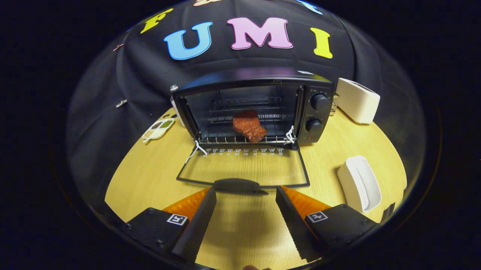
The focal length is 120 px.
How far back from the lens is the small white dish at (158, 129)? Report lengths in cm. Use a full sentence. In camera coordinates, the small white dish at (158, 129) has a depth of 44.5 centimeters.
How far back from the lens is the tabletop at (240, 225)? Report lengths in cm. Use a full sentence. In camera coordinates, the tabletop at (240, 225) has a depth of 16.7 centimeters.
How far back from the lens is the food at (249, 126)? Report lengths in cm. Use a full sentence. In camera coordinates, the food at (249, 126) has a depth of 25.6 centimeters.
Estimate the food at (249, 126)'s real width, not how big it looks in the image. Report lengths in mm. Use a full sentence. The food at (249, 126) is roughly 52 millimeters across.
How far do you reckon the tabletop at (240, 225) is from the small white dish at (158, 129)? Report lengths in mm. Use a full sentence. The small white dish at (158, 129) lies at a distance from the tabletop at (240, 225) of about 514 millimeters.
